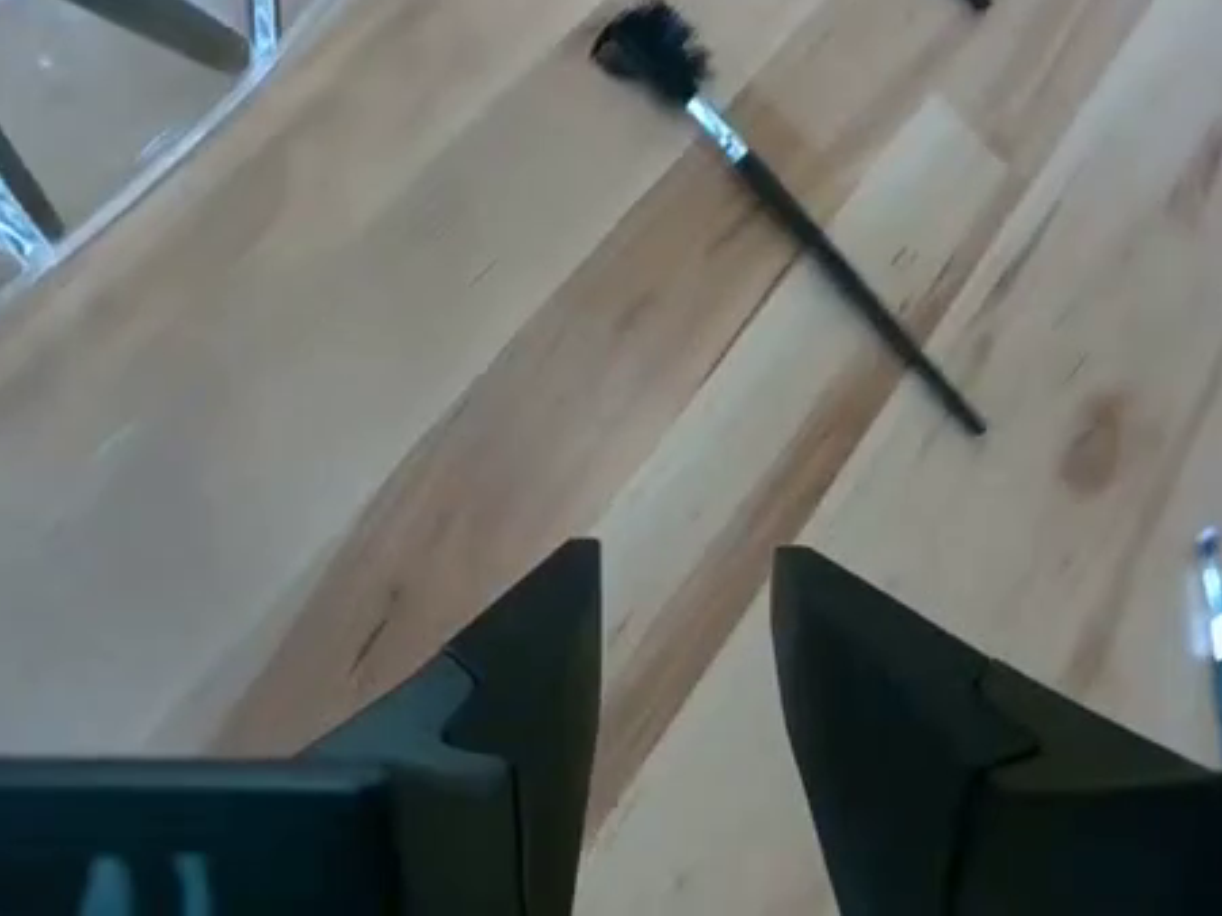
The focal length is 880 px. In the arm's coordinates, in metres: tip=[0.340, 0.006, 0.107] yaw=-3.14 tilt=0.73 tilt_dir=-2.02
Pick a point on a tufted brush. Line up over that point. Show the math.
Tufted brush: pixel (795, 226)
Spot straight below the gripper: (509, 640)
Error right in the image: about 0.073 m
Error up in the image: about 0.113 m
Image right, in the arm's axes = (cos(yaw), sin(yaw)) = (cos(-3.14), sin(-3.14)) = (-1.000, -0.002)
Image up, in the arm's axes = (-sin(yaw), cos(yaw)) = (0.002, -1.000)
Move = error right * image right + error up * image up = 0.073 * (-1.000, -0.002) + 0.113 * (0.002, -1.000) = (-0.073, -0.113) m
Target = tip + move = (0.340, 0.006) + (-0.073, -0.113) = (0.267, -0.107) m
Length of the move = sqrt((-0.073)^2 + (-0.113)^2) = 0.135 m
Lined up before moving (within 0.02 m)? 0.135 >= 0.02, so no
